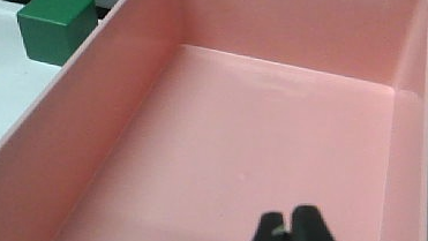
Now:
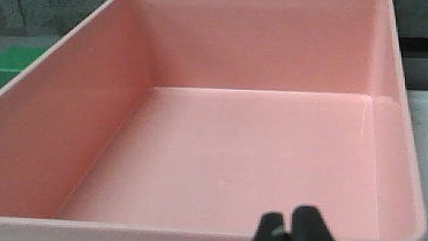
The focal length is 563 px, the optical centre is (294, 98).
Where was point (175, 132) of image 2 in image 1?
[202, 106]
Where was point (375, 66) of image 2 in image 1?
[404, 64]
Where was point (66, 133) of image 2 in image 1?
[100, 111]
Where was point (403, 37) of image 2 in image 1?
out of view
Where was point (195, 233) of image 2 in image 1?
out of view
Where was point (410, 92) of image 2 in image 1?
out of view
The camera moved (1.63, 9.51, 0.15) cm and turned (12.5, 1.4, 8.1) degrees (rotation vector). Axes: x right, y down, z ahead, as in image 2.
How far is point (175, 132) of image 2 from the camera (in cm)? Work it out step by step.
Same point in image 1: (202, 106)
Lens distortion: small
With the camera's turn undone = (202, 106) rotated by (-12.5, -1.4, -8.1) degrees = (196, 246)
Shift in y = 246 − 132 = 114 px
Pixels from centre = 246 − 98 = 148 px
Depth = (focal length × move down − pixels from centre × move ahead) / shift = (563 × 9.51 − 148 × 0.15) / 114 = (5354.13 − 22.2) / 114 = 5331.93 / 114 = 46.8 cm
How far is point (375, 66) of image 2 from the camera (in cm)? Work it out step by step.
Same point in image 1: (404, 64)
Lens distortion: small
With the camera's turn undone = (404, 64) rotated by (-12.5, -1.4, -8.1) degrees = (393, 173)
Shift in y = 173 − 66 = 107 px
Pixels from centre = 173 − 98 = 75 px
Depth = (focal length × move down − pixels from centre × move ahead) / shift = (563 × 9.51 − 75 × 0.15) / 107 = (5354.13 − 11.25) / 107 = 5342.88 / 107 = 49.9 cm
